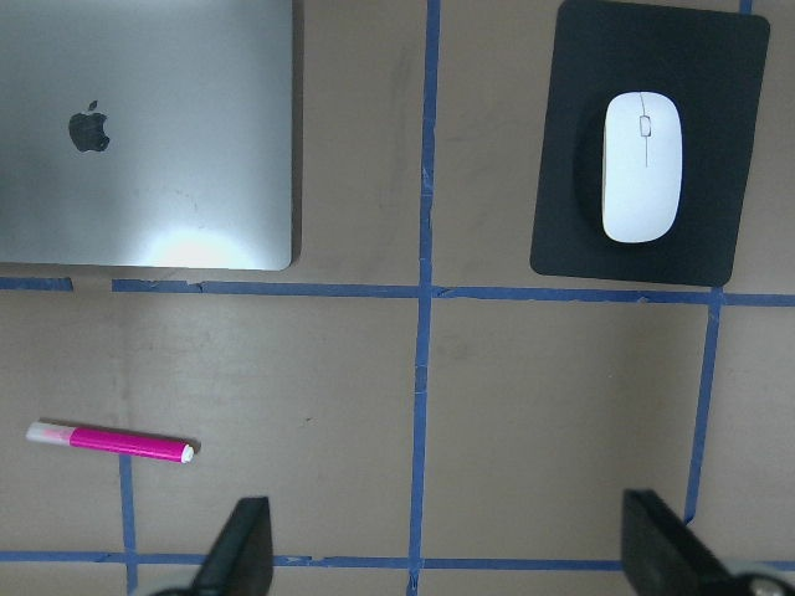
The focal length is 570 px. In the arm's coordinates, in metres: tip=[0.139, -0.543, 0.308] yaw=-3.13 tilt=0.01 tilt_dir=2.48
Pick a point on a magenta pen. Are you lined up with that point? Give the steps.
Magenta pen: at (111, 438)
Going straight down, the gripper lands at: (414, 332)
Offset right in the image: about -0.250 m
Offset up in the image: about -0.083 m
Image right, in the arm's axes = (cos(yaw), sin(yaw)) = (cos(-3.13), sin(-3.13)) = (-1.000, -0.012)
Image up, in the arm's axes = (-sin(yaw), cos(yaw)) = (0.012, -1.000)
Move = offset right * image right + offset up * image up = -0.250 * (-1.000, -0.012) + (-0.083) * (0.012, -1.000) = (0.249, 0.086) m
Goal = tip + move = (0.139, -0.543) + (0.249, 0.086) = (0.388, -0.457) m
Length of the move = sqrt(0.249^2 + 0.086^2) = 0.263 m
Lined up (within 0.02 m)? 0.263 >= 0.02, so no
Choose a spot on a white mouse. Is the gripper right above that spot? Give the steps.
White mouse: at (642, 167)
Going straight down, the gripper lands at: (414, 332)
Offset right in the image: about 0.169 m
Offset up in the image: about 0.127 m
Image right, in the arm's axes = (cos(yaw), sin(yaw)) = (cos(-3.13), sin(-3.13)) = (-1.000, -0.012)
Image up, in the arm's axes = (-sin(yaw), cos(yaw)) = (0.012, -1.000)
Move = offset right * image right + offset up * image up = 0.169 * (-1.000, -0.012) + 0.127 * (0.012, -1.000) = (-0.167, -0.129) m
Goal = tip + move = (0.139, -0.543) + (-0.167, -0.129) = (-0.028, -0.672) m
Length of the move = sqrt((-0.167)^2 + (-0.129)^2) = 0.211 m
Lined up (within 0.02 m)? 0.211 >= 0.02, so no
